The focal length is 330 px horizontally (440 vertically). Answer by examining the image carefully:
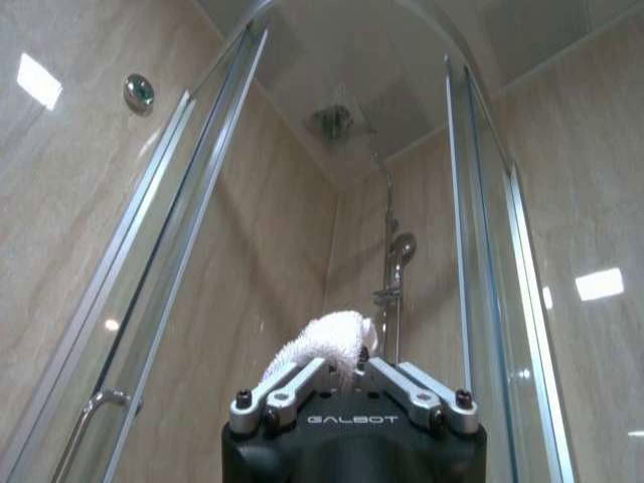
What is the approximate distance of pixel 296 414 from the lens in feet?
0.446

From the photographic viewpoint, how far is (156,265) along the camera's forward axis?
54.2cm

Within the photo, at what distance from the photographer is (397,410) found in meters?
0.145

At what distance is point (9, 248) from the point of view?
0.684 metres

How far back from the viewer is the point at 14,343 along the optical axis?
652 mm

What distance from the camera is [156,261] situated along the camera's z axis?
54.7 cm

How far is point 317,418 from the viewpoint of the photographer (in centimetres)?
13.7

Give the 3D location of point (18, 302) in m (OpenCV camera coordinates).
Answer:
(-0.639, 0.087, 0.670)

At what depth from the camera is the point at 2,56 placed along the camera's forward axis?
0.755m

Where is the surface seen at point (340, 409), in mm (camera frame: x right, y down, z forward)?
(6, 54, 144)

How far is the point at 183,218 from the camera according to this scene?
574 mm
